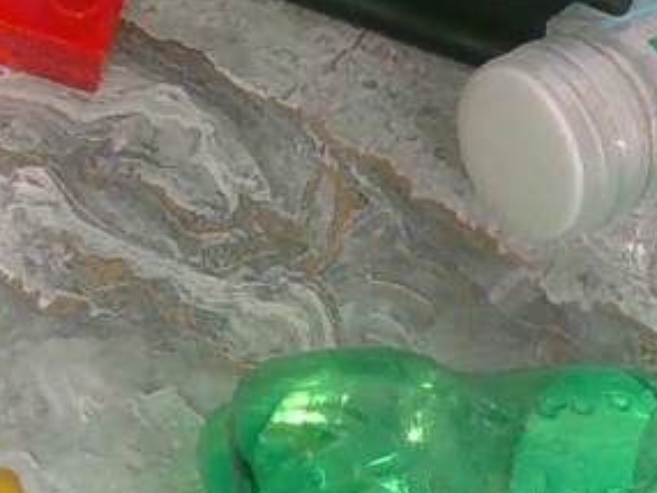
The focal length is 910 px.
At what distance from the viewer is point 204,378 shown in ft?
0.588

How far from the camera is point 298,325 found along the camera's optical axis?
187 millimetres

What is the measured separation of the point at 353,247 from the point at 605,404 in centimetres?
7.0

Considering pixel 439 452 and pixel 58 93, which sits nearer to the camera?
pixel 439 452

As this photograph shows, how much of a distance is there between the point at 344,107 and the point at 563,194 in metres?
0.057

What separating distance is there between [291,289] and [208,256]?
18mm

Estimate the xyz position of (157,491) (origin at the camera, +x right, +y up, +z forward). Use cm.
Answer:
(-3.0, -4.4, 17.2)

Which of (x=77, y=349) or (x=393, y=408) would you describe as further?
(x=77, y=349)

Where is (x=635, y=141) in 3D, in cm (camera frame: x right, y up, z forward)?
(5.8, 2.0, 16.6)

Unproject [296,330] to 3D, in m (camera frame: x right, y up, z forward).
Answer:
(-0.006, -0.017, 0.187)

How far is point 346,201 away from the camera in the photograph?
196 millimetres

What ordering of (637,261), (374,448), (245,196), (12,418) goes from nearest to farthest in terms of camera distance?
(374,448) < (12,418) < (245,196) < (637,261)

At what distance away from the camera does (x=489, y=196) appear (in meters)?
0.189

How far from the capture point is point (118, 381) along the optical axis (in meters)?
0.175

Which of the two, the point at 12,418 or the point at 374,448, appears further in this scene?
the point at 12,418

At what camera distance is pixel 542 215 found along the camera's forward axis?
0.574 feet

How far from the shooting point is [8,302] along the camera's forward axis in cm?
17.2

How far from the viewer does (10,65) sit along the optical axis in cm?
18.0

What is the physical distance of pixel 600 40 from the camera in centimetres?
17.5

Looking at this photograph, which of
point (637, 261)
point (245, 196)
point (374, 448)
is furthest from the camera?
point (637, 261)

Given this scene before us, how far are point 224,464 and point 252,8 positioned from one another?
102 mm

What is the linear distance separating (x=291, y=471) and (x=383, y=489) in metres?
0.013
